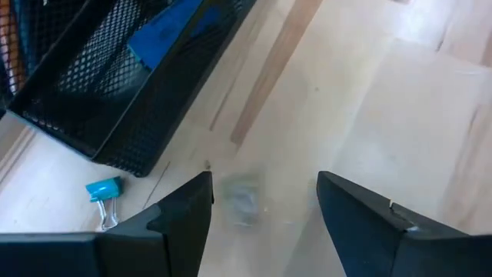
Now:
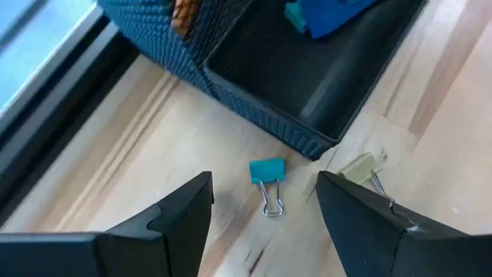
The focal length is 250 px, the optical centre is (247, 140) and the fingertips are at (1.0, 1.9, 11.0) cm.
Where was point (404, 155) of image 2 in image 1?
[226, 163]
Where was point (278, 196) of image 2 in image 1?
[114, 211]
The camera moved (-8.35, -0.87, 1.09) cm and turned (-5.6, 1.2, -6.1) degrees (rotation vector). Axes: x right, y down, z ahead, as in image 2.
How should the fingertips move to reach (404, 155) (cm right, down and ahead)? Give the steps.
Same point in image 1: (226, 163)
Lens distortion: small
Corrected for the turn = (226, 163) rotated by (5.6, -1.2, 6.1) degrees = (220, 136)
Parallax in x = 220 − 404 = -184 px
Pixels from centre = 220 − 247 = -27 px
Depth = (focal length × move right − pixels from centre × move ahead) / parallax = (250 × (-8.35) − (-27) × 1.09) / (-184) = (-2087.5 − (-29.43)) / (-184) = -2058.07 / (-184) = 11.2 cm
Right of the camera = (x − centre x) × depth / focal length = (404 − 247) × 11.2 / 250 = 7.0 cm
Down from the camera = (y − centre y) × depth / focal length = (155 − 140) × 11.2 / 250 = 0.7 cm
Offset = (right, down, depth) − fingertips = (7.0, 0.7, 11.2) − (1.0, 1.9, 11.0) = (6.0, -1.2, 0.2) cm
Between the fingers? no
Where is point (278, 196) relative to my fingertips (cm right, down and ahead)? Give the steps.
Same point in image 1: (114, 211)
Lens distortion: small
Corrected for the turn = (114, 211) rotated by (5.6, -1.2, 6.1) degrees = (104, 171)
Parallax in x = 104 − 278 = -174 px
Pixels from centre = 104 − 247 = -143 px
Depth = (focal length × move right − pixels from centre × move ahead) / parallax = (250 × (-8.35) − (-143) × 1.09) / (-174) = (-2087.5 − (-155.87)) / (-174) = -1931.63 / (-174) = 11.1 cm
Right of the camera = (x − centre x) × depth / focal length = (278 − 247) × 11.1 / 250 = 1.4 cm
Down from the camera = (y − centre y) × depth / focal length = (196 − 140) × 11.1 / 250 = 2.5 cm
Offset = (right, down, depth) − fingertips = (1.4, 2.5, 11.1) − (1.0, 1.9, 11.0) = (0.4, 0.6, 0.1) cm
Between the fingers? yes
